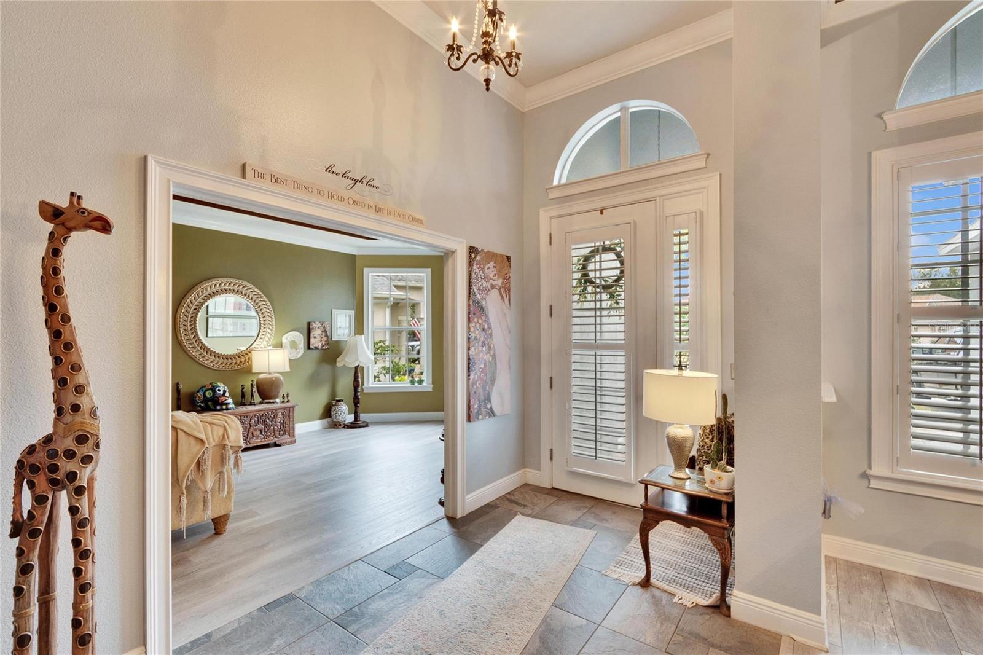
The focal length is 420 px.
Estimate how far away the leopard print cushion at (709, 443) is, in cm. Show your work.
Edges: (730, 413), (730, 466)
Real size ~ 32.6 cm
Size in the image = 466 - 413 = 53 px
Distance from the camera = focal length * real size / size in the image = 420 * 32.6 / 53 = 258.3 cm
